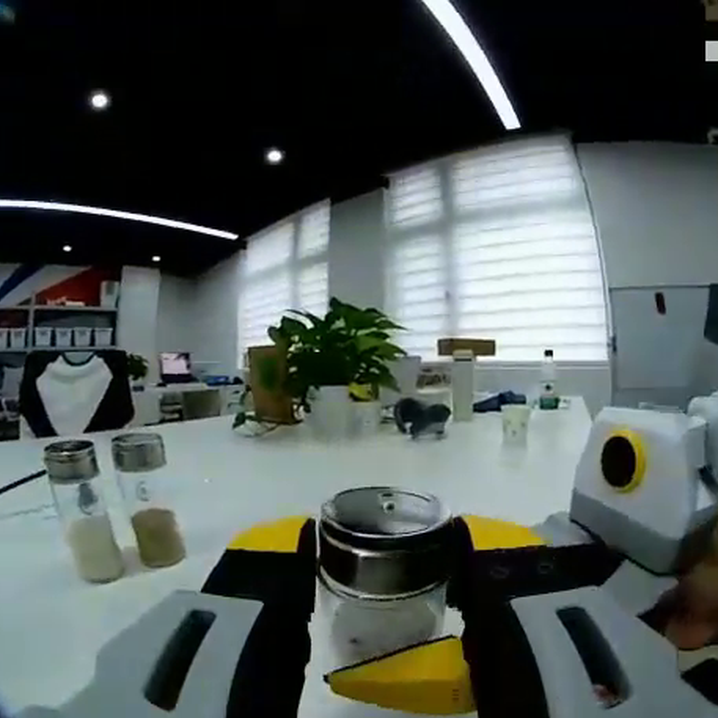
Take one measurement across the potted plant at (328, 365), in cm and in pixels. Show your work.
Physical span ~ 32.7 cm
Edges: (291, 394), (388, 319)
Apparent span = sqrt((388 - 291)**2 + (394 - 319)**2) = 123 px
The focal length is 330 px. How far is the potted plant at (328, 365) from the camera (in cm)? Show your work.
Depth = focal length * physical span / apparent span = 330 * 32.7 / 123 = 87.7 cm
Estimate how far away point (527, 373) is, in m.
2.099
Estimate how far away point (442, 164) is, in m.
2.367
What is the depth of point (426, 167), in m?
2.443
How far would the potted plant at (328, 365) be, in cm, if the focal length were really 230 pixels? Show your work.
Depth = focal length * physical span / apparent span = 230 * 32.7 / 123 = 61.1 cm
